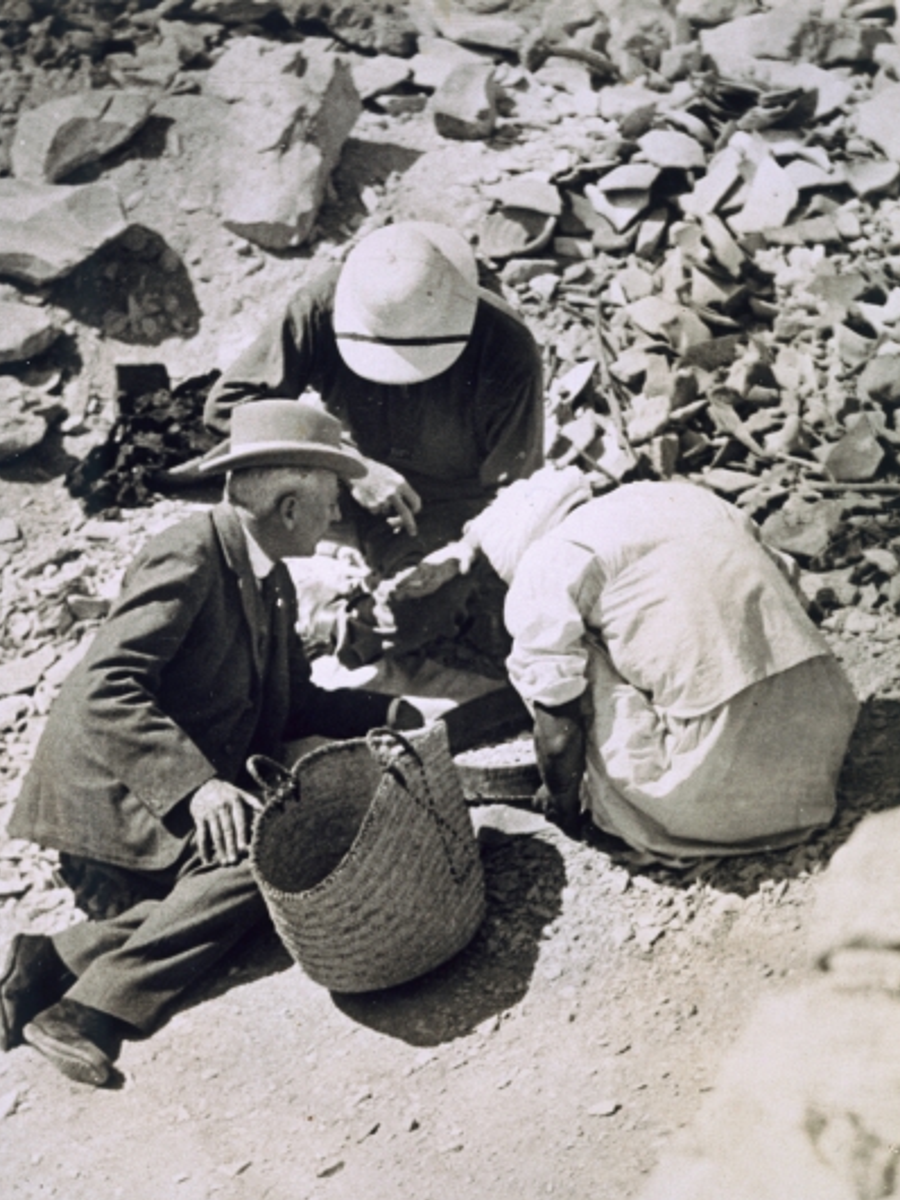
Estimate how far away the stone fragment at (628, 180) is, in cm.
504.7
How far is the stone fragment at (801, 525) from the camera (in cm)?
441.0
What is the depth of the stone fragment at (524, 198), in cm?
511.5
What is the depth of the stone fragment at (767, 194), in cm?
490.2
